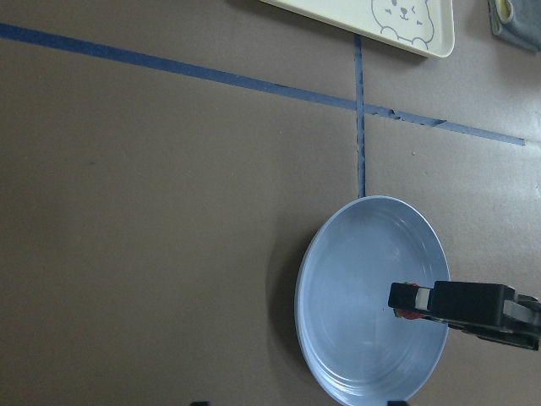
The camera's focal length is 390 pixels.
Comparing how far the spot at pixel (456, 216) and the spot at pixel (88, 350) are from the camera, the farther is the spot at pixel (456, 216).
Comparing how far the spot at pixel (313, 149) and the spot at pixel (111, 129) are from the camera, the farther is the spot at pixel (313, 149).
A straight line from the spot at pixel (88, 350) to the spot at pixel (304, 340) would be 16 centimetres long.
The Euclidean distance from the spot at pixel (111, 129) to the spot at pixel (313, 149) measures 18 centimetres.
